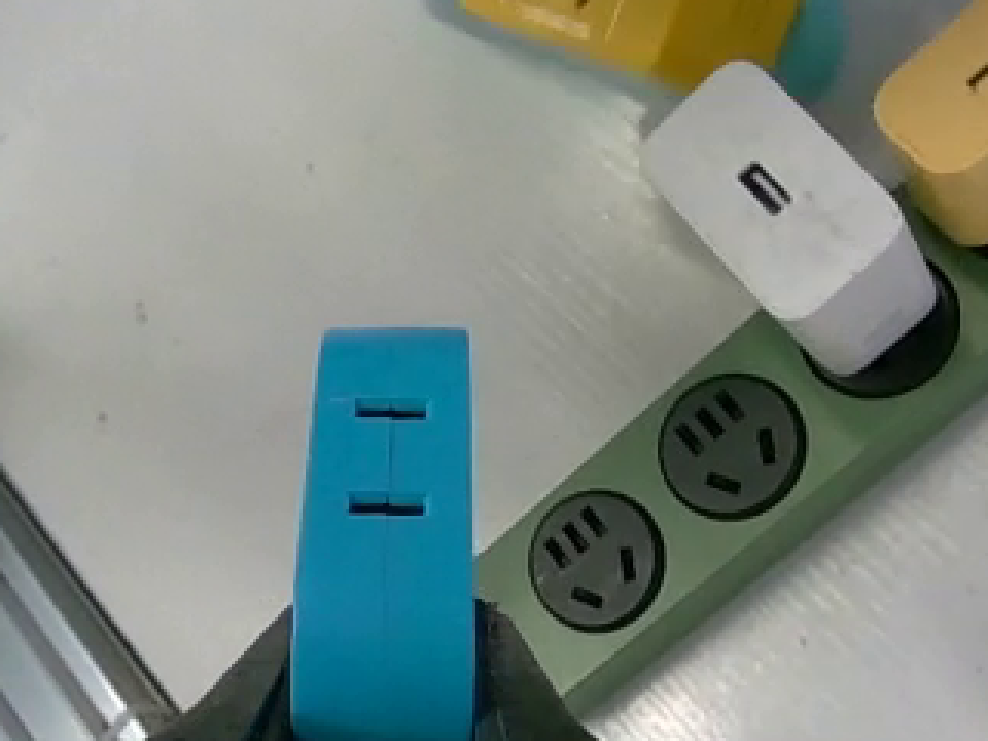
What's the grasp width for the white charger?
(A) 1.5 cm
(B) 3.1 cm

(B) 3.1 cm

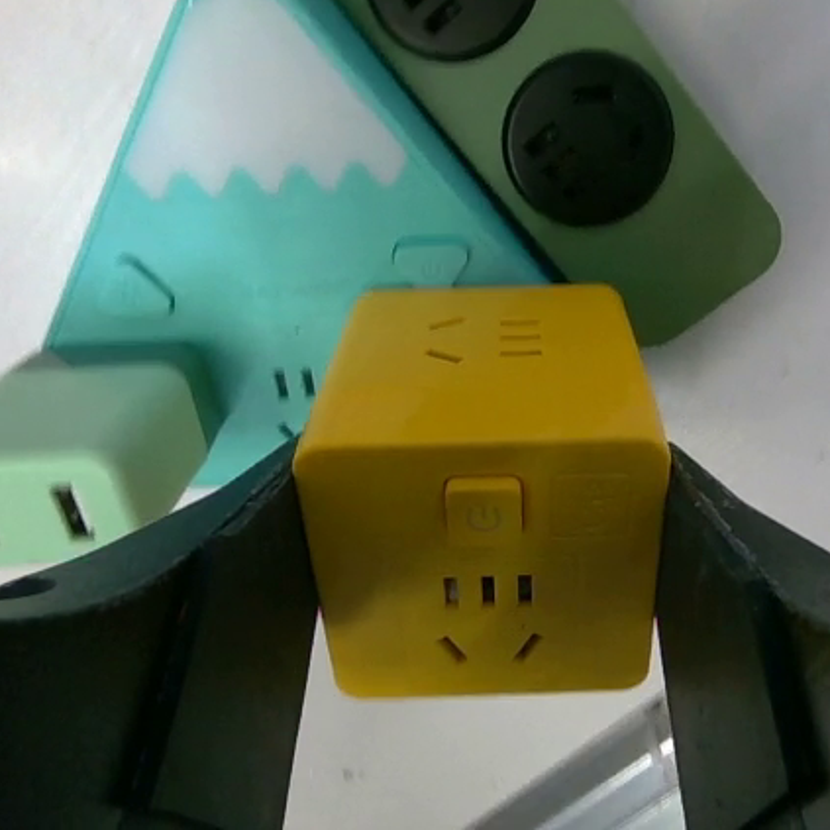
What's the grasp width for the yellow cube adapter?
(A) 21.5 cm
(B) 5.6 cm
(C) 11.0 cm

(B) 5.6 cm

